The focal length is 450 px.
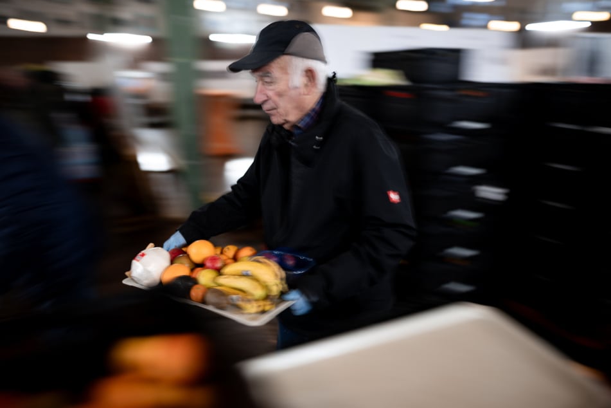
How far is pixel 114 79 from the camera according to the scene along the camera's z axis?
347 inches

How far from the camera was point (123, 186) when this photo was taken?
459cm

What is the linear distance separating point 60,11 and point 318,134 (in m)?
7.75

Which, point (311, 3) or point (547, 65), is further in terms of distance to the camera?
point (311, 3)

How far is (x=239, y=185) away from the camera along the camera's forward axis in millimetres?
1715

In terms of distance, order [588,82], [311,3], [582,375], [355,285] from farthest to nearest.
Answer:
[311,3]
[588,82]
[355,285]
[582,375]

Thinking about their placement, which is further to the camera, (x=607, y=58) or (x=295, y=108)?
(x=607, y=58)

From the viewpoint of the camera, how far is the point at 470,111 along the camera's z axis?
108 inches

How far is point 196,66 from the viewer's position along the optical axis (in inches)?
162

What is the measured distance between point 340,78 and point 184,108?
1625 millimetres

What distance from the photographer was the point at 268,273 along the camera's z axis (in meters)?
1.19

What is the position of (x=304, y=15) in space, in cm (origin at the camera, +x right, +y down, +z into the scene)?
(-2, -223, 528)

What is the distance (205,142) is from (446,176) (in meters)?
2.46

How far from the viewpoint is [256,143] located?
834 centimetres

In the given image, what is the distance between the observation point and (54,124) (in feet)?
11.9

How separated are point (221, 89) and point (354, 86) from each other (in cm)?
599

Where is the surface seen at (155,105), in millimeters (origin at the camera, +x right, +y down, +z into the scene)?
(-3265, -2137, 9711)

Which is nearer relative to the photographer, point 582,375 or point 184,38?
point 582,375

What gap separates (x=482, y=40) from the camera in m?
3.48

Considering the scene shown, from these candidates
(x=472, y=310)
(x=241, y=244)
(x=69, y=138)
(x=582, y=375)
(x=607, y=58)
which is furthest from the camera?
(x=241, y=244)

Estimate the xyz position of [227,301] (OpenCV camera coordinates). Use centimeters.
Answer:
(-20, 25, 113)

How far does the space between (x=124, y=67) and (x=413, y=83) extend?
8355 millimetres

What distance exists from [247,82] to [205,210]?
25.8 ft
